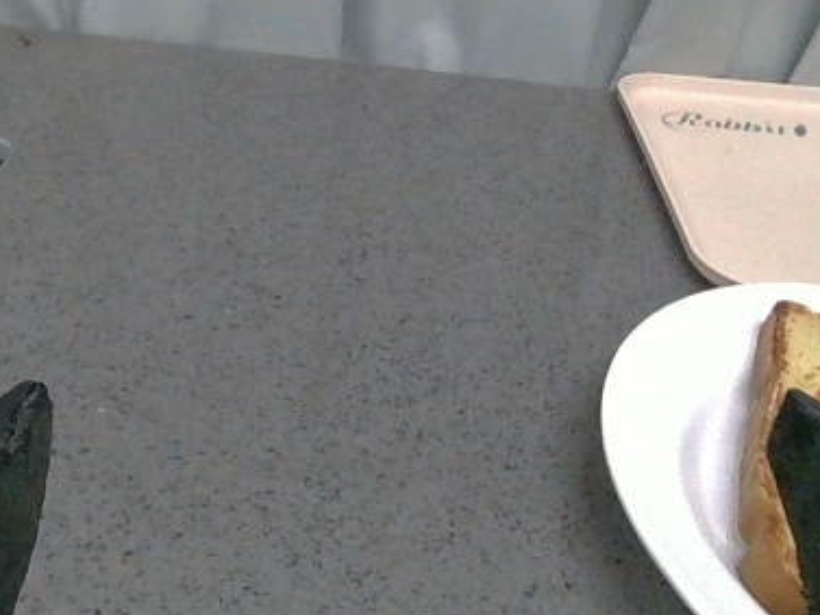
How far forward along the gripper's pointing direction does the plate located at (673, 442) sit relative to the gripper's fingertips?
166 mm from the fingertips.

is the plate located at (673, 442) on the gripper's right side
yes

